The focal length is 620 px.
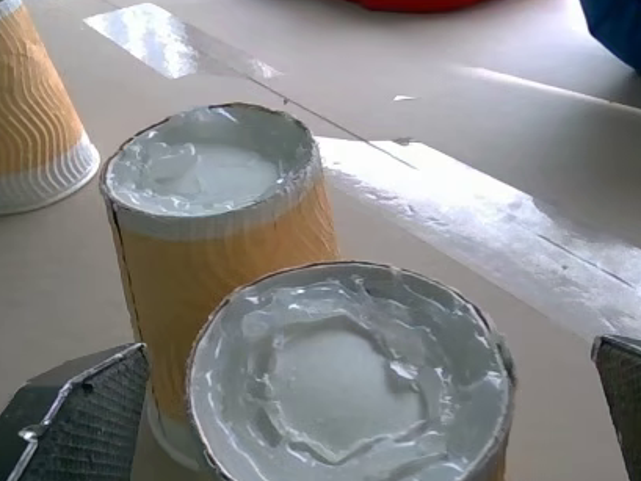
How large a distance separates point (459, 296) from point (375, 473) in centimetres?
3.7

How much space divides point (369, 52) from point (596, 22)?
133mm

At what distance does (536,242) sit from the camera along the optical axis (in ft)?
0.795

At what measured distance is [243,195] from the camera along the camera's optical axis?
14.0cm

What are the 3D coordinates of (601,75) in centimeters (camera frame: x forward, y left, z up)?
(35.5, -15.7, 9.2)

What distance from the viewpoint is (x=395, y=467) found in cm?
8.8

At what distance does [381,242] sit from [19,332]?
14.1cm

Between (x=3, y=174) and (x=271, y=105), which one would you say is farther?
(x=271, y=105)

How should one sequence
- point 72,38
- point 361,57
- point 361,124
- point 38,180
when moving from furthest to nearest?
1. point 72,38
2. point 361,57
3. point 361,124
4. point 38,180

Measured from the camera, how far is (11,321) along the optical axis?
0.741 ft

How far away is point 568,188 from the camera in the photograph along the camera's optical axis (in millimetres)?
270

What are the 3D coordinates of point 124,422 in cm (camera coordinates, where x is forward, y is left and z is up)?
(9.0, 2.9, -2.7)

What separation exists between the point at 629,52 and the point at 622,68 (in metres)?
0.020

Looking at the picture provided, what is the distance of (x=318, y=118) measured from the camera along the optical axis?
0.336 meters

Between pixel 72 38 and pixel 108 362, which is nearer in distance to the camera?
pixel 108 362

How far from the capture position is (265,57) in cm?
40.6

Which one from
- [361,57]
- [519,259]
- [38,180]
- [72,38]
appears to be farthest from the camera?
[72,38]

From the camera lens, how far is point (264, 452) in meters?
0.091

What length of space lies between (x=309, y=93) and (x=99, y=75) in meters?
0.142

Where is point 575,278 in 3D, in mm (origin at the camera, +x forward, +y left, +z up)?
(225, -93, -14)

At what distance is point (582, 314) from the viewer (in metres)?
0.210

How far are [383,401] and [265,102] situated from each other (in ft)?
0.917

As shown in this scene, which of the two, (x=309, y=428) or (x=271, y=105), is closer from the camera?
(x=309, y=428)
